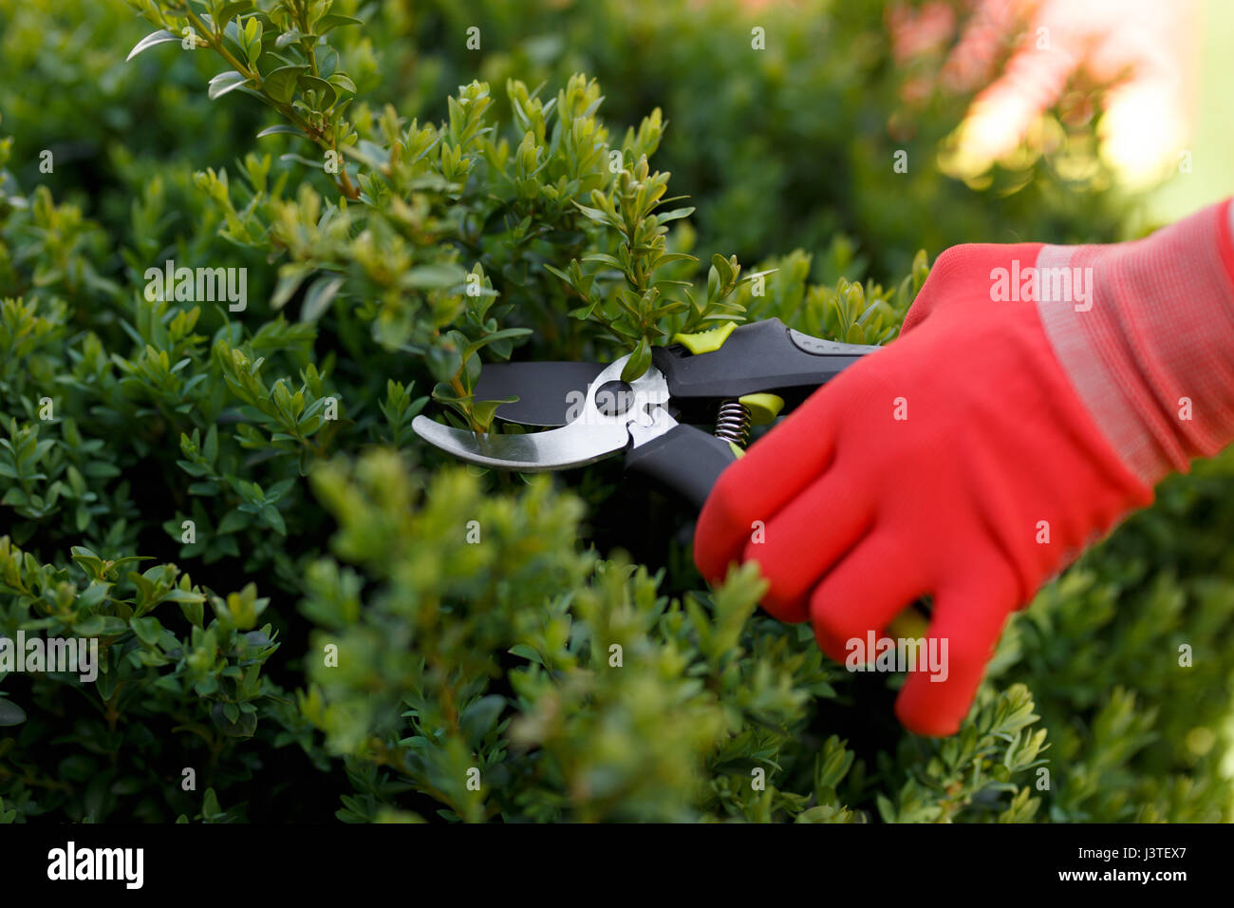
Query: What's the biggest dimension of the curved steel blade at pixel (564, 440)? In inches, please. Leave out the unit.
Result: 2.9
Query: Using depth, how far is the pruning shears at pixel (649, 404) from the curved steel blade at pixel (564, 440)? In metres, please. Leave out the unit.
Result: 0.030
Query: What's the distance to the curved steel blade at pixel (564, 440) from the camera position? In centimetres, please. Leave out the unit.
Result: 41.3
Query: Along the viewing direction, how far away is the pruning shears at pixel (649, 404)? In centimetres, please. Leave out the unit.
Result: 42.3
